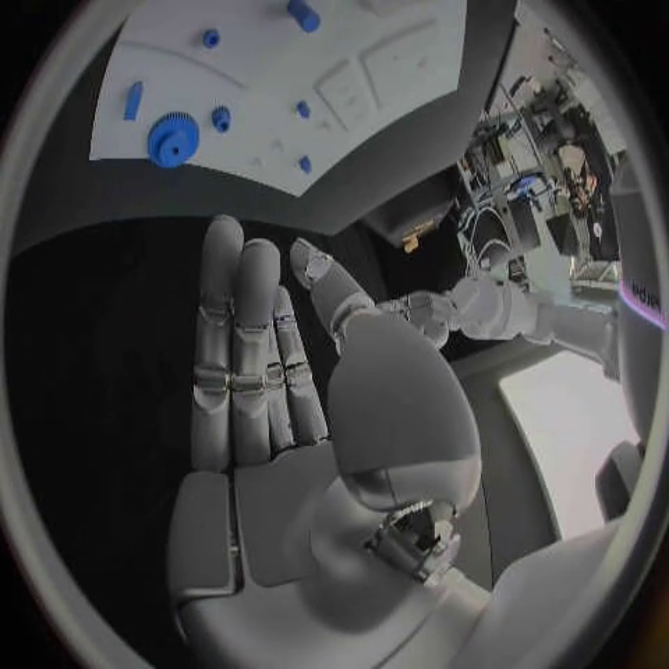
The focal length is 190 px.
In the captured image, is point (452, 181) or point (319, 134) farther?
point (452, 181)

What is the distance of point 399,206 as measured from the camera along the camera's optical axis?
1156 millimetres

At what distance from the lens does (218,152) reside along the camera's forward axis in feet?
0.578

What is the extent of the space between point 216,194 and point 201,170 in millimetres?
63

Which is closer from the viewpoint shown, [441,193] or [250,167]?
[250,167]

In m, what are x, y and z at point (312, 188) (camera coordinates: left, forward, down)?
(0.038, 0.387, -0.270)

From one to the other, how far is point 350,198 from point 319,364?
0.658m

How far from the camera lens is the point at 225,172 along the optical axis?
0.702 ft

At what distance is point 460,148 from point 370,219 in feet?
2.732

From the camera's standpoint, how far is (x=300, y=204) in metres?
0.425

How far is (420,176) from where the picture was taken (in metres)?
0.513

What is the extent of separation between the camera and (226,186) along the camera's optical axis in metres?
0.245

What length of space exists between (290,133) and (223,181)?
0.121 m

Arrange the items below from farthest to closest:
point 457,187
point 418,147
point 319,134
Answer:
point 457,187, point 418,147, point 319,134

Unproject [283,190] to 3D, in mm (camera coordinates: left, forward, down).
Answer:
(92, 331, -232)

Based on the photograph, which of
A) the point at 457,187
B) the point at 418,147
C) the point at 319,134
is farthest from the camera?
the point at 457,187

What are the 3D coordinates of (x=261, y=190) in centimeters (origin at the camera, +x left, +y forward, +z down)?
(12.9, 30.5, -21.9)

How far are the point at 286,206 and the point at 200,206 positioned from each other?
208 millimetres

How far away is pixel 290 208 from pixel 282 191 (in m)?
0.079

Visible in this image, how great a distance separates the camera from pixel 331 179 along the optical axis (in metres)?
0.378

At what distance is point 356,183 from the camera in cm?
43.9

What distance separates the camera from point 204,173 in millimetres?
196

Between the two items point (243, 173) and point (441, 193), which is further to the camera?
point (441, 193)
